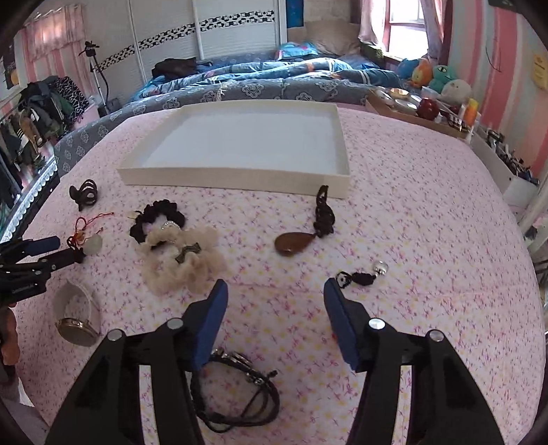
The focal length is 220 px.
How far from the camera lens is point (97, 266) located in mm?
192

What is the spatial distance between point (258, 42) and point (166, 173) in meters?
2.629

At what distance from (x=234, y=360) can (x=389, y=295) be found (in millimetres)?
141

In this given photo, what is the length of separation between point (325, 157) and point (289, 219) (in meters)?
0.128

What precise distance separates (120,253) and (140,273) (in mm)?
48

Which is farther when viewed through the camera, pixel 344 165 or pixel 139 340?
pixel 344 165

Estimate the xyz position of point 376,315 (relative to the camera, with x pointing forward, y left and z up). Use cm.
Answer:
(15.6, -8.7, -7.8)

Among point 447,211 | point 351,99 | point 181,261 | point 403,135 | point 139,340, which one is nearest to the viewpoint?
point 139,340

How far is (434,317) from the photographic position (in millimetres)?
145

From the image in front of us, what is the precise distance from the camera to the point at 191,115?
422 millimetres

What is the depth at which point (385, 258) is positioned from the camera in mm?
190

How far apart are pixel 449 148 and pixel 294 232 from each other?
1.389ft

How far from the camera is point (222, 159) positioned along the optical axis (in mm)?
305

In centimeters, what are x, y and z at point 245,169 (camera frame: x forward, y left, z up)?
(23.4, 3.2, 5.8)

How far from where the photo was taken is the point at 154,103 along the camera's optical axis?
0.727 m

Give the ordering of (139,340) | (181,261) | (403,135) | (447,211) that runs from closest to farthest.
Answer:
1. (139,340)
2. (181,261)
3. (447,211)
4. (403,135)

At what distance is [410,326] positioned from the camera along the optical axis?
144 millimetres

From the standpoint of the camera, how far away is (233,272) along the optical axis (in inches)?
7.46

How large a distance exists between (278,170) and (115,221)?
0.229 meters

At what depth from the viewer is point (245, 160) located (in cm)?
29.9

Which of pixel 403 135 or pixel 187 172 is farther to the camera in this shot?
pixel 403 135

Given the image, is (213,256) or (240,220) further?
(240,220)

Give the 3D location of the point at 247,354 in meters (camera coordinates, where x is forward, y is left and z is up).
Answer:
(0.143, 0.021, -0.101)
